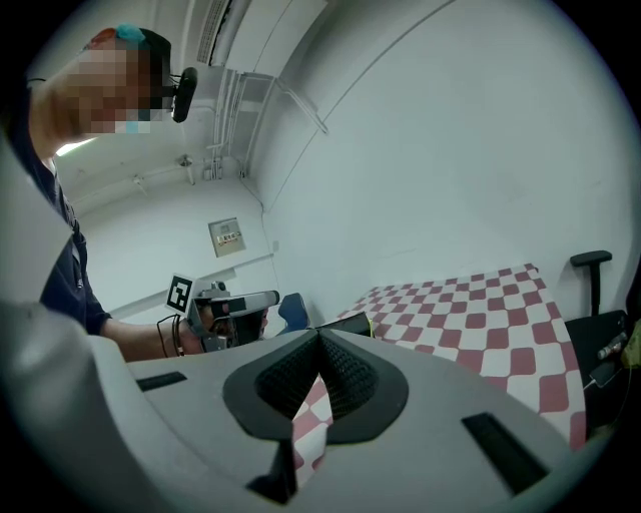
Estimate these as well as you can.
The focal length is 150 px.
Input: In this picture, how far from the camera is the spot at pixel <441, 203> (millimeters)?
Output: 623 millimeters
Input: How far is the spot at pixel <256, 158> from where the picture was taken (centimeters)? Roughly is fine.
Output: 207 centimeters
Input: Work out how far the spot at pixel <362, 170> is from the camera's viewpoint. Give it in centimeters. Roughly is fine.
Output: 92 centimeters
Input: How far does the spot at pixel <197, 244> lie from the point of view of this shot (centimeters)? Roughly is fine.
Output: 187 centimeters
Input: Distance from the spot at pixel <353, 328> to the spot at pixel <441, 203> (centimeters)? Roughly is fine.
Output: 73 centimeters
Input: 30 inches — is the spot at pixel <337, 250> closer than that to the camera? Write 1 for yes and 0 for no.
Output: 0
